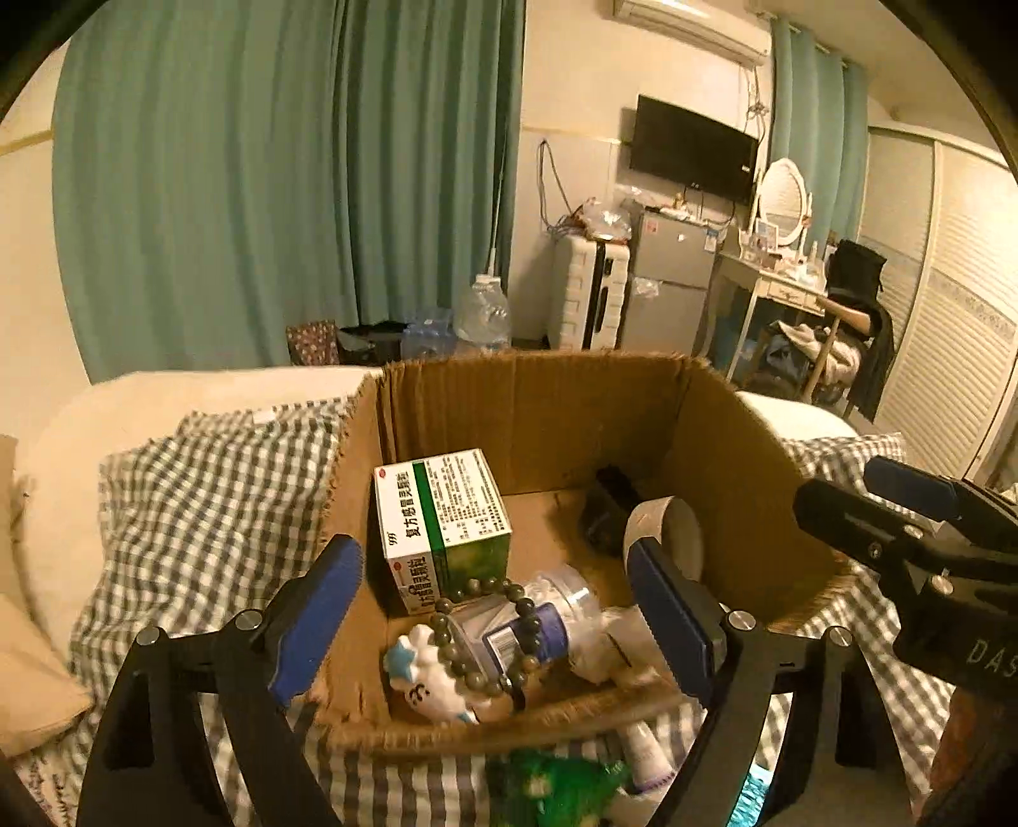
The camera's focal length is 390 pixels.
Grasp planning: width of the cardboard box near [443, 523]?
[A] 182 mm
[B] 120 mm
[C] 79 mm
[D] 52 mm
[C]
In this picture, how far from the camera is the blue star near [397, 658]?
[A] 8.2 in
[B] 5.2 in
[A]
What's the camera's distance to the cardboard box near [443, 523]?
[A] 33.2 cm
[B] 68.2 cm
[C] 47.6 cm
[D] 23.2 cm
[D]
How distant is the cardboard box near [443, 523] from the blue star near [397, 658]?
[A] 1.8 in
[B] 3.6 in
[B]
